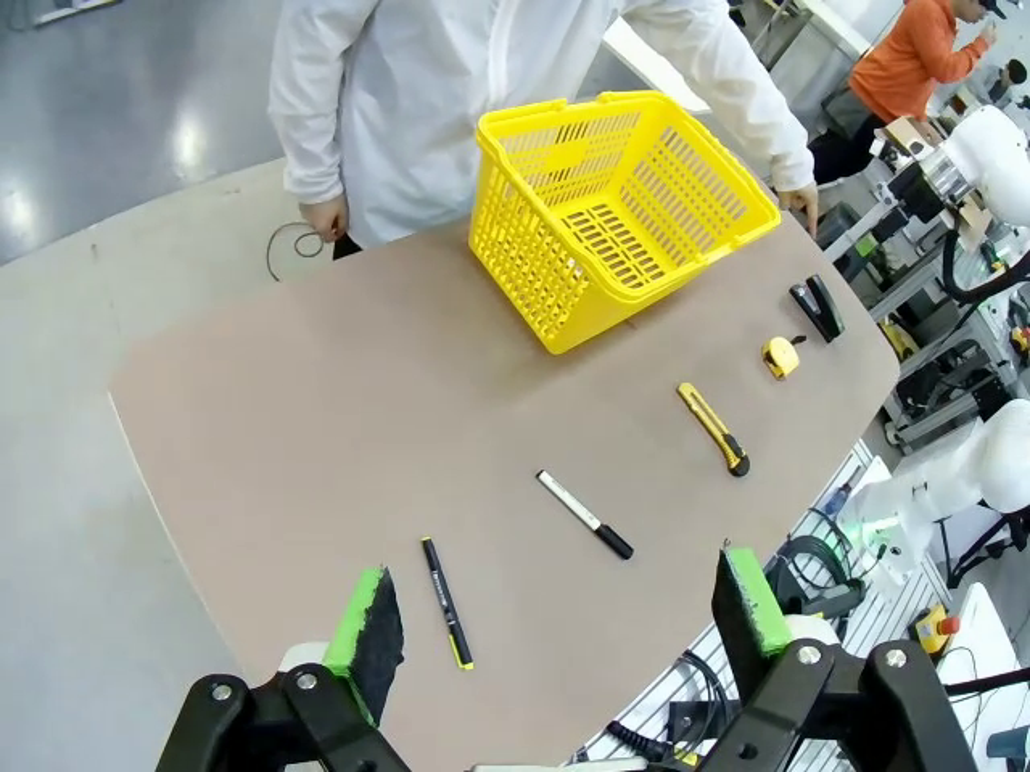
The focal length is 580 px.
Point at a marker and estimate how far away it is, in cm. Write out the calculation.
Location: (605, 531)
Edge pixels: (540, 471), (630, 556)
Apparent size = √((630 - 540)² + (556 - 471)²) = 124 px
Physical size ≈ 13.7 cm
Distance = focal length × physical size / apparent size = 580 × 13.7 / 124 = 64.1 cm
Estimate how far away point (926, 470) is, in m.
0.84
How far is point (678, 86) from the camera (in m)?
1.17
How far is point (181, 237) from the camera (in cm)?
154.7
